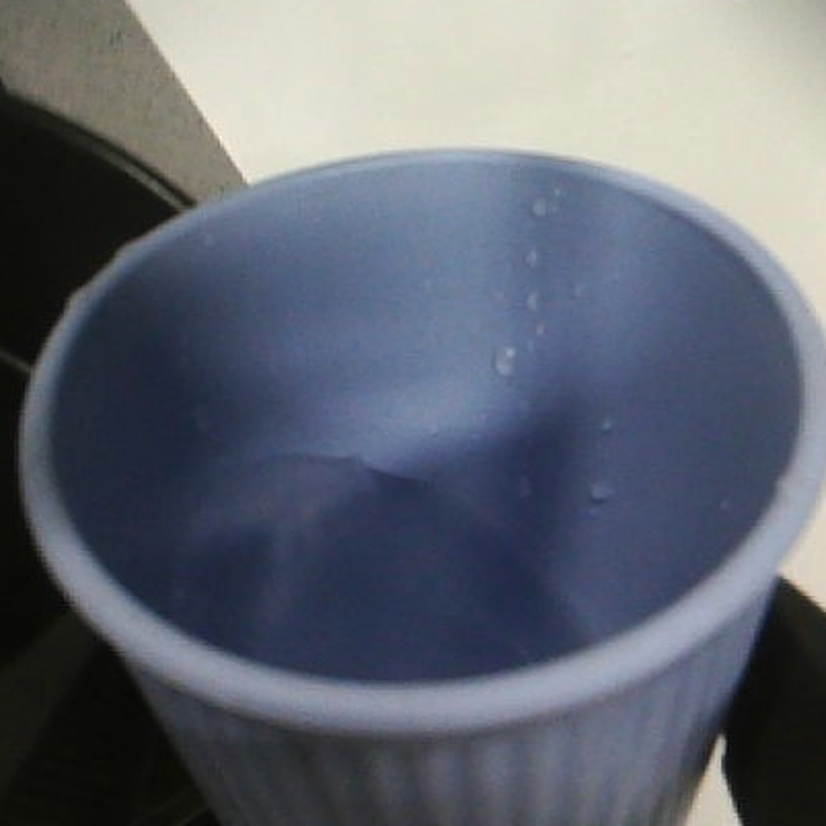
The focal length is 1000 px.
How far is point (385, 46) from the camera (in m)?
0.437
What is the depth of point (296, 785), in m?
0.089
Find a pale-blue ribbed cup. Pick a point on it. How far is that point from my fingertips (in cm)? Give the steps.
Where the fingertips would meet: at (451, 650), depth ≈ 11.7 cm
Pale-blue ribbed cup: at (426, 455), depth ≈ 17.2 cm
Ahead = object depth − fingertip depth = 17.2 − 11.7 = 5.5 cm
Right of the fingertips ≈ -0.4 cm
Down from the fingertips ≈ -1.8 cm
Straight-line distance = √(ahead² + right² + down²) = √(5.5² + (-0.4)² + (-1.8)²) = 5.8 cm
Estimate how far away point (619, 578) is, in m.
0.158
